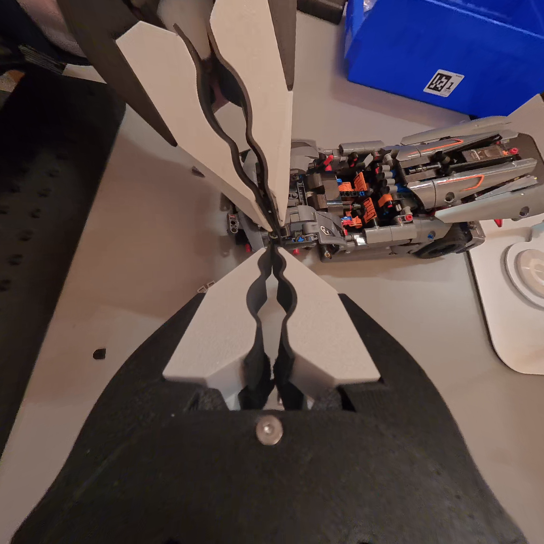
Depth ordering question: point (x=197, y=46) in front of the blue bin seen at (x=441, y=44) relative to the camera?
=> yes
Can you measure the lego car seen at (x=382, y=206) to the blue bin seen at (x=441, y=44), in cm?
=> roughly 27.1cm
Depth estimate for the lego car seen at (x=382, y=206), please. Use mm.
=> roughly 211mm
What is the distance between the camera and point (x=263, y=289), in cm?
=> roughly 10.6cm
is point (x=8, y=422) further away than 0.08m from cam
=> yes
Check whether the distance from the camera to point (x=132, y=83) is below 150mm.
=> yes
